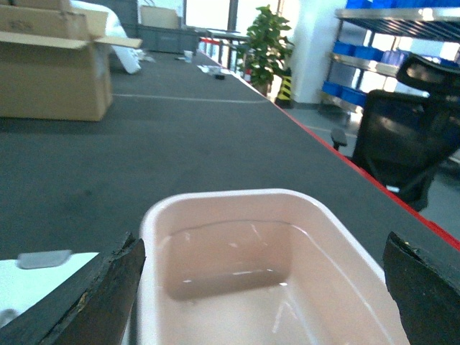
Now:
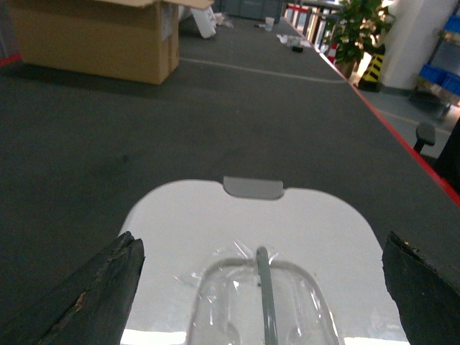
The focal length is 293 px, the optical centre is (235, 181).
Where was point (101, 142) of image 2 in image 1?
[57, 181]
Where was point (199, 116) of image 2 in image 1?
[148, 145]
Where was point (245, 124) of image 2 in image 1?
[192, 147]
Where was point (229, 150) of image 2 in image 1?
[185, 171]
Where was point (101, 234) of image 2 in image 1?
hidden
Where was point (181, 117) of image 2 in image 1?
[130, 148]
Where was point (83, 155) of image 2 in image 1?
[42, 195]
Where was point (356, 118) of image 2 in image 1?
[284, 130]
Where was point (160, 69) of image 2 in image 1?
[98, 106]
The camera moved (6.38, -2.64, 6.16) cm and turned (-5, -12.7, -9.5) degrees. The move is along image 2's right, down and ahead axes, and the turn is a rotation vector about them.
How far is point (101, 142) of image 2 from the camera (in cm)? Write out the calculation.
Match in image 1: (57, 181)
Lens distortion: small
Corrected for the turn = (57, 181) rotated by (5, 12.7, 9.5) degrees = (139, 135)
Shift in x = 139 - 101 = 38 px
Pixels from centre = 139 - 235 = -96 px
Depth = (focal length * move right - pixels from centre * move ahead) / shift = (293 * 6.38 - (-96) * 6.16) / 38 = (1869.34 - (-591.36)) / 38 = 2460.7 / 38 = 64.8 cm
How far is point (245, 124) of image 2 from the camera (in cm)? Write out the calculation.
Match in image 1: (192, 147)
Lens distortion: small
Corrected for the turn = (192, 147) rotated by (5, 12.7, 9.5) degrees = (265, 120)
Shift in x = 265 - 245 = 20 px
Pixels from centre = 265 - 235 = 30 px
Depth = (focal length * move right - pixels from centre * move ahead) / shift = (293 * 6.38 - 30 * 6.16) / 20 = (1869.34 - 184.8) / 20 = 1684.54 / 20 = 84.2 cm
